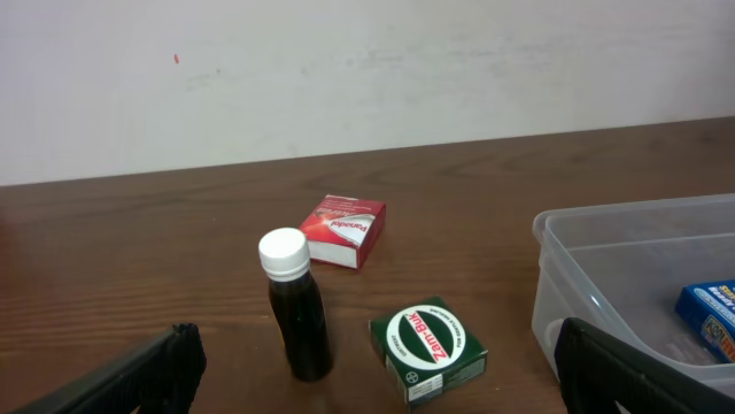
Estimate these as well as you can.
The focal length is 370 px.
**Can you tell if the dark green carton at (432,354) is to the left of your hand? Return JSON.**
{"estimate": false}

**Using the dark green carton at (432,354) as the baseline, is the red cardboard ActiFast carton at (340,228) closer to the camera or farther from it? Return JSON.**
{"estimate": "farther"}

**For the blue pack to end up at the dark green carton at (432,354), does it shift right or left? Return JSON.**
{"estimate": "left"}

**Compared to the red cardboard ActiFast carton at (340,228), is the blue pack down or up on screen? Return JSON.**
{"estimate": "down"}

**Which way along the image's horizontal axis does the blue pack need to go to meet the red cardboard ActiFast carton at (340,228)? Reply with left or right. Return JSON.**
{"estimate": "left"}

